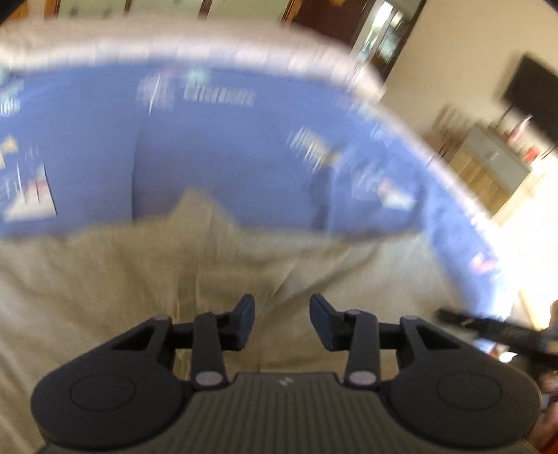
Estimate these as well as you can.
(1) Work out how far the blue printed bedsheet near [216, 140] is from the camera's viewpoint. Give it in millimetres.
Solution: I'd say 375 millimetres.
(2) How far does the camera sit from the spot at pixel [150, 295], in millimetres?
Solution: It's roughly 167 millimetres from the lens.
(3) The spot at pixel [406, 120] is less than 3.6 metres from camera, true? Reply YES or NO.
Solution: YES
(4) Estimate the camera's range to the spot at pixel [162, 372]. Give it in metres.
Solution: Around 0.057 metres.
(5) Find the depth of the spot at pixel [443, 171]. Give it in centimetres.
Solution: Around 67.9 centimetres.
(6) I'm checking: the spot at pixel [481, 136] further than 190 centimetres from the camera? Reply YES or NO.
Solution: NO
